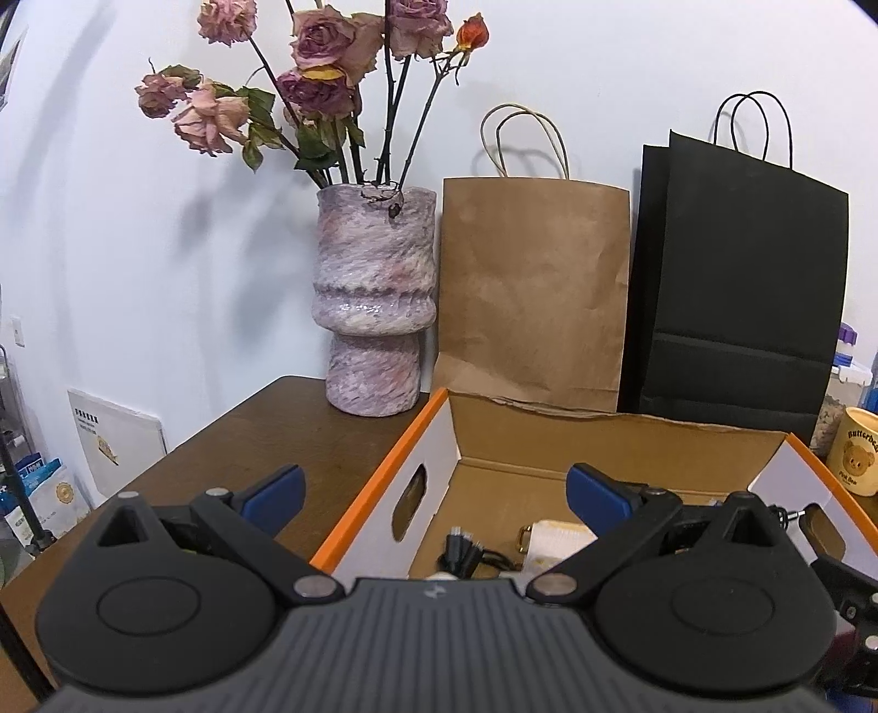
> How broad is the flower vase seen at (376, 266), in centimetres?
12.6 centimetres
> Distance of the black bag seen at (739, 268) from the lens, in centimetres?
31.3 centimetres
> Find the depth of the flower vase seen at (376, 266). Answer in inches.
14.8 inches
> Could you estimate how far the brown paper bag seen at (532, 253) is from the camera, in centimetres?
40.3 centimetres
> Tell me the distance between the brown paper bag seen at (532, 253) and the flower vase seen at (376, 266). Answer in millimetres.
158 millimetres
